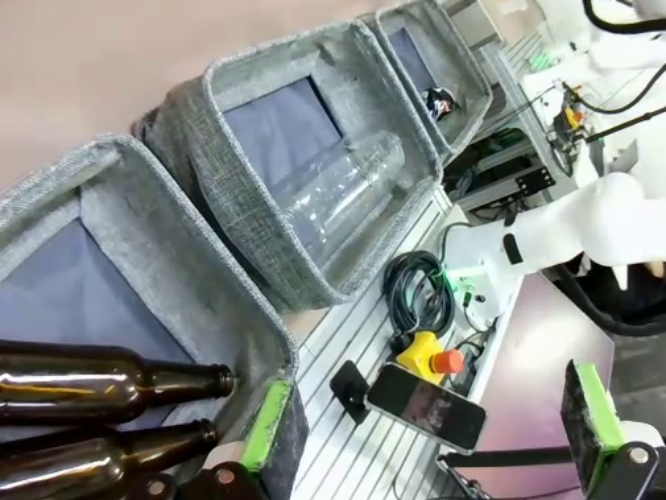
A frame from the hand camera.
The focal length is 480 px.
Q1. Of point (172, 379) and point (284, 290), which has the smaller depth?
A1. point (172, 379)

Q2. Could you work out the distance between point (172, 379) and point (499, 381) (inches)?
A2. 27.8

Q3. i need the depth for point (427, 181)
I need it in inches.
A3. 22.3

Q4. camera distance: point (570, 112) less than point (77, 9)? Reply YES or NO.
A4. NO.

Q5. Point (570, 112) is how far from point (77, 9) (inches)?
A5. 80.9

